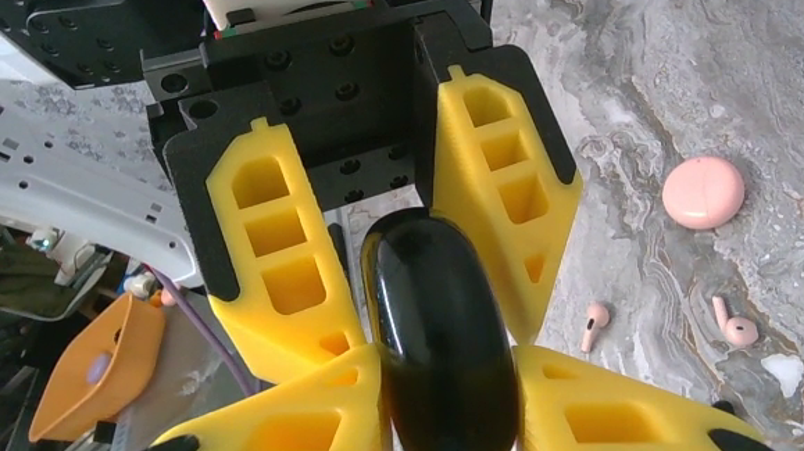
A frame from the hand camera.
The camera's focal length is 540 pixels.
Q1. Cropping away the half of the image without the pink disc, which half would be kept, right or left?
A1. Right

Q2. Which of the earbuds at <596, 321> or the pink disc would a wiper moving upward from the image's bottom border reach sooner?
A2. The earbuds

